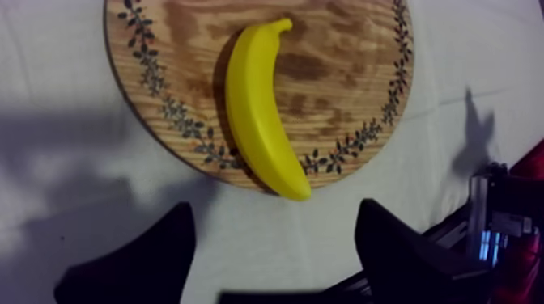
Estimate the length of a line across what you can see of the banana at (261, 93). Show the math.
Real span ≈ 13.3 cm
Edges: (254, 25), (273, 189)
Span in pixels = √((273 - 254)² + (189 - 25)²) = 165 px
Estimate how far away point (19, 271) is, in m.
0.186
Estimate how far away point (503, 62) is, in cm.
48.9
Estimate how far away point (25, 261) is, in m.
0.189
